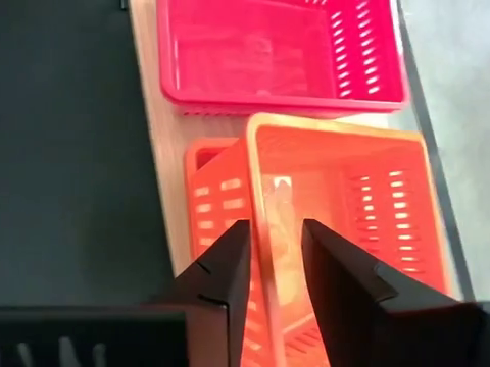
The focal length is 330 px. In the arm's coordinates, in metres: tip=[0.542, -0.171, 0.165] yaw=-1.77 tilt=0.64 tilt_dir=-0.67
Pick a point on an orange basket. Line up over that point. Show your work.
Orange basket: at (307, 184)
Where the gripper would land: (199, 247)
Gap right in the picture: about 0.065 m
Gap up in the picture: about 0.044 m
Picture right, in the arm's axes = (cos(yaw), sin(yaw)) = (cos(-1.77), sin(-1.77)) = (-0.198, -0.980)
Picture up, in the arm's axes = (-sin(yaw), cos(yaw)) = (0.980, -0.198)
Move = gap right * picture right + gap up * picture up = 0.065 * (-0.198, -0.980) + 0.044 * (0.980, -0.198) = (0.030, -0.072) m
Goal = tip + move = (0.542, -0.171) + (0.030, -0.072) = (0.572, -0.243) m
Distance to move = sqrt(0.030^2 + (-0.072)^2) = 0.078 m
Lined up before moving (within 0.02 m)? 0.078 >= 0.02, so no
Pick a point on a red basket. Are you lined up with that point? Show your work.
Red basket: at (282, 56)
Where the gripper would land: (199, 247)
Gap right in the picture: about 0.056 m
Gap up in the picture: about 0.155 m
Picture right, in the arm's axes = (cos(yaw), sin(yaw)) = (cos(-1.77), sin(-1.77)) = (-0.198, -0.980)
Picture up, in the arm's axes = (-sin(yaw), cos(yaw)) = (0.980, -0.198)
Move = gap right * picture right + gap up * picture up = 0.056 * (-0.198, -0.980) + 0.155 * (0.980, -0.198) = (0.141, -0.086) m
Goal = tip + move = (0.542, -0.171) + (0.141, -0.086) = (0.683, -0.257) m
Distance to move = sqrt(0.141^2 + (-0.086)^2) = 0.165 m
Lined up (within 0.02 m)? 0.165 >= 0.02, so no
